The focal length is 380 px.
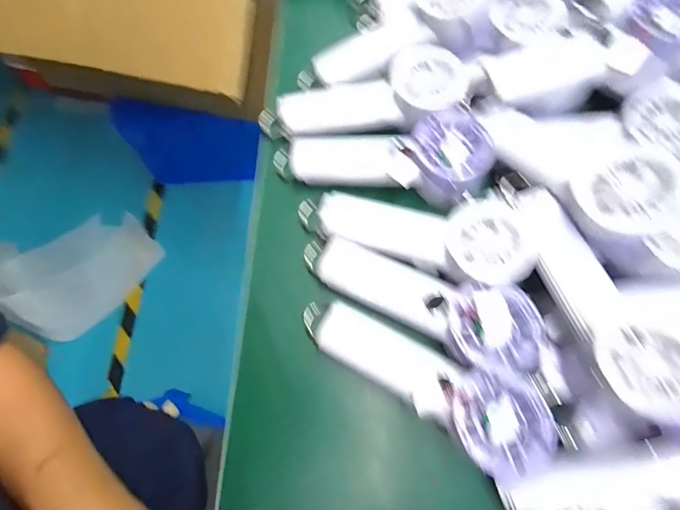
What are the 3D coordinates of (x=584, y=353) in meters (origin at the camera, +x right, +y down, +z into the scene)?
(0.167, 0.067, 0.260)

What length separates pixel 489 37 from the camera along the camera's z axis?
1.195ft

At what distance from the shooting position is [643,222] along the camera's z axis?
257mm

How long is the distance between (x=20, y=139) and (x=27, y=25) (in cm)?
85.0

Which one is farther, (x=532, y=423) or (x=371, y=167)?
(x=371, y=167)

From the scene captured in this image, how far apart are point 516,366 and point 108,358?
106.1cm

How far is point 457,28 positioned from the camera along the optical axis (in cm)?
34.0

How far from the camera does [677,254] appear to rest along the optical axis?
0.296 metres

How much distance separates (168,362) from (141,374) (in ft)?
0.248

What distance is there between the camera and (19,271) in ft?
3.215

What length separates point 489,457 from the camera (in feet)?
0.843

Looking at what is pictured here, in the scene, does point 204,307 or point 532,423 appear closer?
point 532,423

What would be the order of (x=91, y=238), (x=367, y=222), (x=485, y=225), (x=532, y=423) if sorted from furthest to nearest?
(x=91, y=238), (x=367, y=222), (x=485, y=225), (x=532, y=423)

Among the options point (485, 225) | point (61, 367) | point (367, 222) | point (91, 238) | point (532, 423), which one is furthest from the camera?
point (91, 238)

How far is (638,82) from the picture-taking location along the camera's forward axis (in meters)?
0.337

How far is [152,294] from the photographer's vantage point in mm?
1048

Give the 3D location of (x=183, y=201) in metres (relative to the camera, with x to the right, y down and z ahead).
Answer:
(-0.482, -0.164, 1.171)

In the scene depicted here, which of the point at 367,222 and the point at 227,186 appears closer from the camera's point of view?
the point at 367,222

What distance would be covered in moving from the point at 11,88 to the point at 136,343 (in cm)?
91.6

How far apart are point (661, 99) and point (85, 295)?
47.17 inches

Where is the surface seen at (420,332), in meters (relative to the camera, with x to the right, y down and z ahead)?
(0.066, 0.064, 0.313)

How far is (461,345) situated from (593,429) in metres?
0.121

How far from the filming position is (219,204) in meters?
1.149
